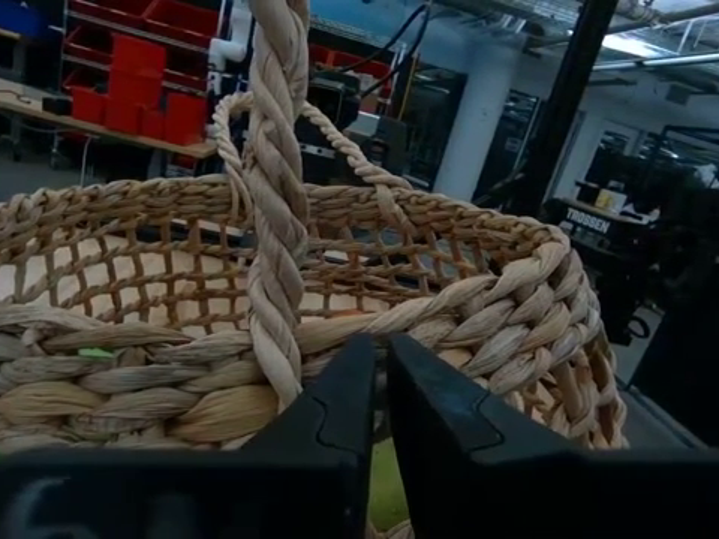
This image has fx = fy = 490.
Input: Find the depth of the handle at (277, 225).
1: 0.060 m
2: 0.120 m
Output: 2
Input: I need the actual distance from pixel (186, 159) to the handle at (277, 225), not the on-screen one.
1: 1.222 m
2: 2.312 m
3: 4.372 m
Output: 2
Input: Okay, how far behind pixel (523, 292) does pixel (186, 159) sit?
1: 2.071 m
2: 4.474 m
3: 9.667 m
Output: 1
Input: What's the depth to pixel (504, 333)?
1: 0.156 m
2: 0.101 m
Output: 1
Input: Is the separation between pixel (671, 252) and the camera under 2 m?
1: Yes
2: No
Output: 1
